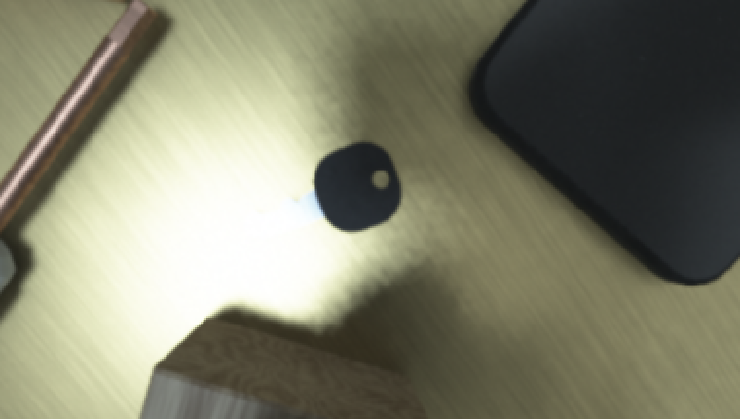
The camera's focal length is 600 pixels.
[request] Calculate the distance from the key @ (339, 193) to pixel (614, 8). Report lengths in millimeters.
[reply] 70 mm
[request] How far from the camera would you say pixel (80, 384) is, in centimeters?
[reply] 14.1 cm
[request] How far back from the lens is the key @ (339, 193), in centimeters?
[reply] 14.3 cm
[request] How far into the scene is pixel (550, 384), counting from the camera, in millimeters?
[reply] 150 mm
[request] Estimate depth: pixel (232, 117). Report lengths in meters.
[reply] 0.144 m
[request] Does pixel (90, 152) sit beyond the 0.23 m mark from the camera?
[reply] Nope
